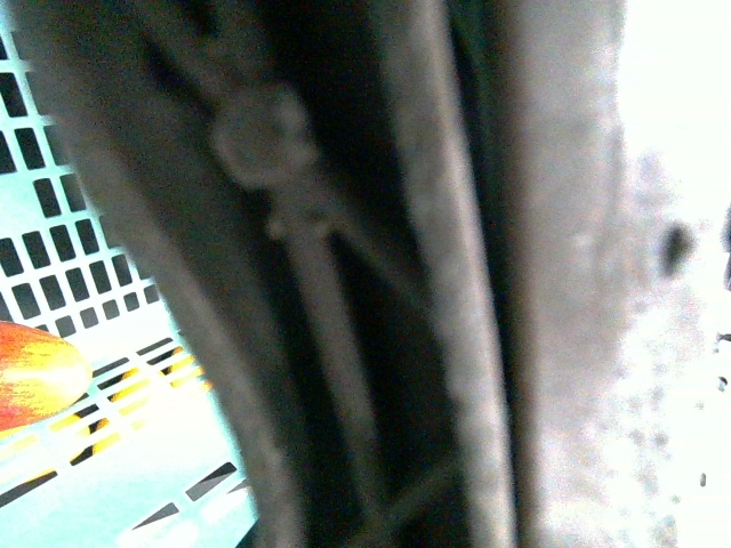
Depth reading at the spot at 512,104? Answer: 0.059 m
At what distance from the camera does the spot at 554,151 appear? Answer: 0.059 m
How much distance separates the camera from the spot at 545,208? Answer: 0.063 m
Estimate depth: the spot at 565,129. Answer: 0.058 m
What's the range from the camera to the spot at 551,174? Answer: 0.061 m
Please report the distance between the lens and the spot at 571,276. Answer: 0.067 m
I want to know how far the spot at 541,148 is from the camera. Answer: 0.059 m
